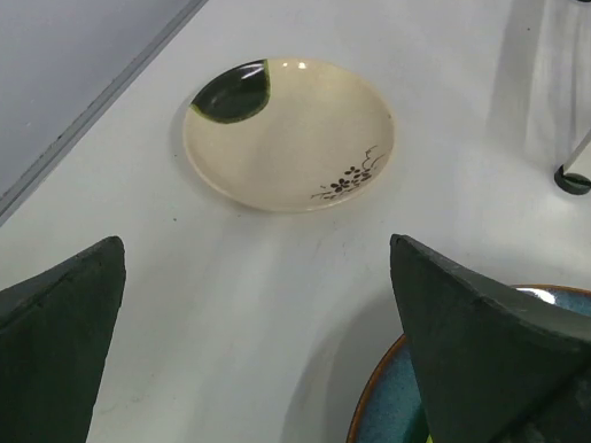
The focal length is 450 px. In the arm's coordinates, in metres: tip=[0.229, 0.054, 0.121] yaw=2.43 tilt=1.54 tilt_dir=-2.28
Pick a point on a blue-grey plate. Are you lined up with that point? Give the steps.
Blue-grey plate: pixel (388, 432)
Where the gripper would land, going straight down: (265, 357)
Offset right in the picture ~ 0.054 m
Offset up in the picture ~ -0.042 m
Picture right, in the arm's axes = (cos(yaw), sin(yaw)) = (cos(2.43), sin(2.43)) = (-0.757, 0.653)
Picture up, in the arm's axes = (-sin(yaw), cos(yaw)) = (-0.653, -0.757)
Move = offset right * picture right + offset up * picture up = 0.054 * (-0.757, 0.653) + (-0.042) * (-0.653, -0.757) = (-0.013, 0.067) m
Target = tip + move = (0.229, 0.054) + (-0.013, 0.067) = (0.216, 0.121) m
Distance to move = sqrt((-0.013)**2 + 0.067**2) = 0.068 m
Lined up (within 0.02 m)? 0.068 >= 0.02, so no
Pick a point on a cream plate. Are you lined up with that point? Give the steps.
Cream plate: pixel (286, 133)
Where the gripper would land, going straight down: (265, 357)
Offset right in the picture ~ 0.018 m
Offset up in the picture ~ 0.164 m
Picture right, in the arm's axes = (cos(yaw), sin(yaw)) = (cos(2.43), sin(2.43)) = (-0.757, 0.653)
Picture up, in the arm's axes = (-sin(yaw), cos(yaw)) = (-0.653, -0.757)
Move = offset right * picture right + offset up * picture up = 0.018 * (-0.757, 0.653) + 0.164 * (-0.653, -0.757) = (-0.121, -0.112) m
Target = tip + move = (0.229, 0.054) + (-0.121, -0.112) = (0.108, -0.058) m
Distance to move = sqrt((-0.121)**2 + (-0.112)**2) = 0.165 m
Lined up (within 0.02 m)? 0.165 >= 0.02, so no
